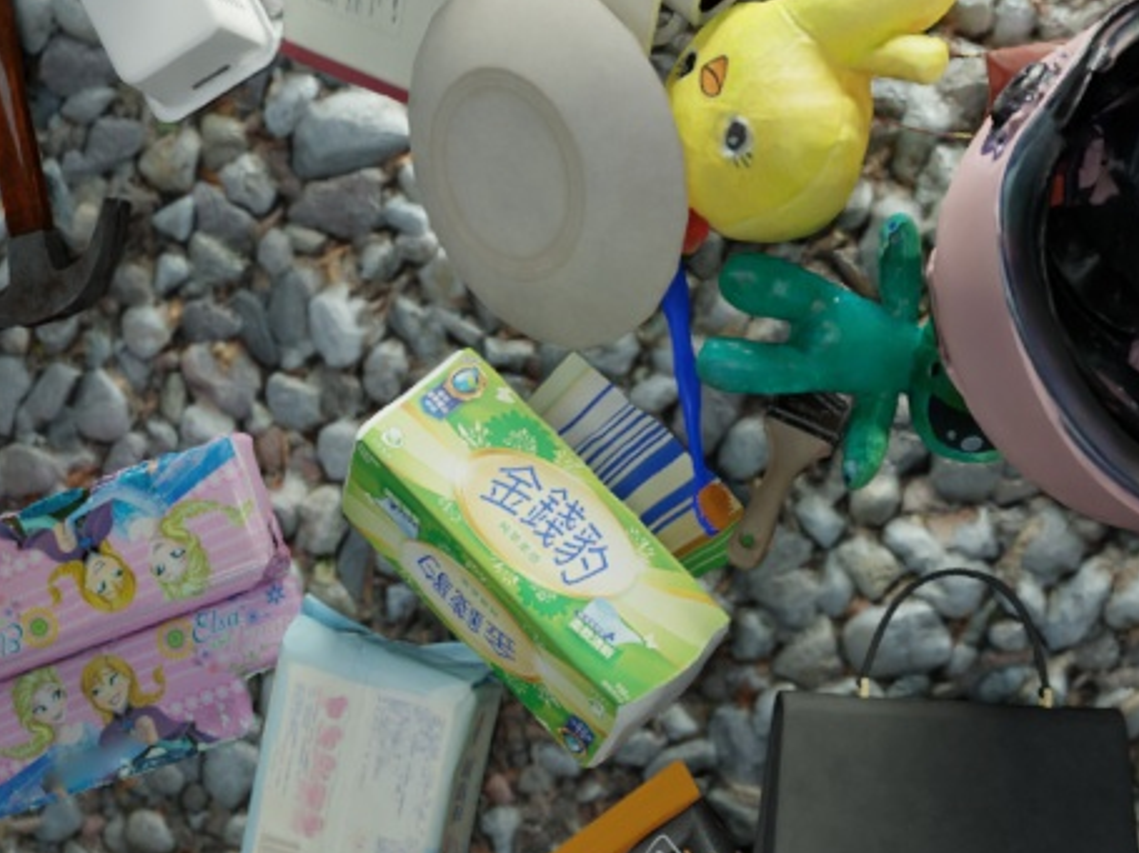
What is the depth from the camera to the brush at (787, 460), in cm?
111.9
